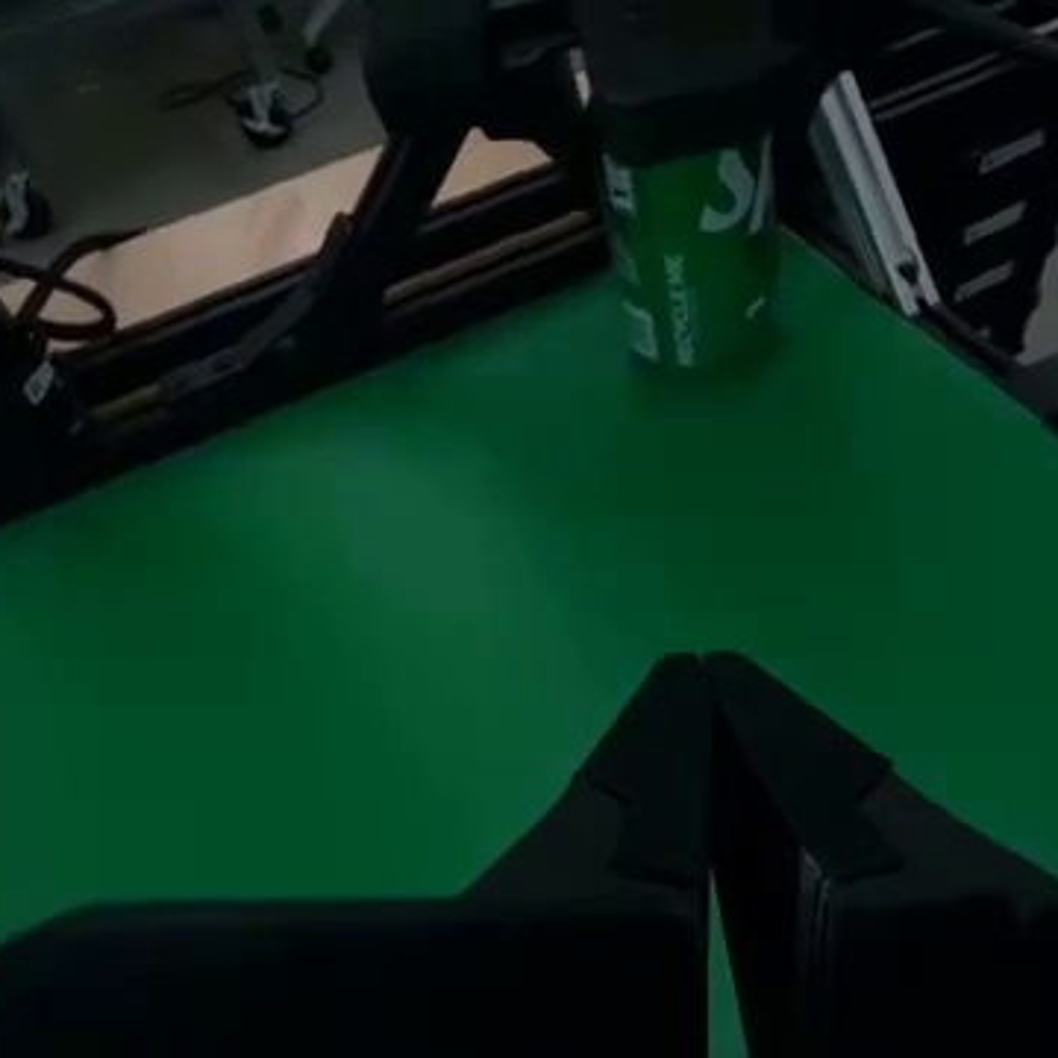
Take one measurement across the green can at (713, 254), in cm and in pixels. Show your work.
Real span ~ 6.1 cm
Edges: (616, 264), (777, 249)
Apparent span = sqrt((777 - 616)**2 + (264 - 249)**2) = 162 px
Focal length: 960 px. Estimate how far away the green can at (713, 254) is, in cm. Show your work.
Distance from the camera = focal length * real span / apparent span = 960 * 6.1 / 162 = 36.1 cm
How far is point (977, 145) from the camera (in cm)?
50.1
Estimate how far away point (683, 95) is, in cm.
23.8
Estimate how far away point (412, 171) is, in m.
0.36
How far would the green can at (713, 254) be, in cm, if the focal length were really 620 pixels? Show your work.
Distance from the camera = focal length * real span / apparent span = 620 * 6.1 / 162 = 23.3 cm
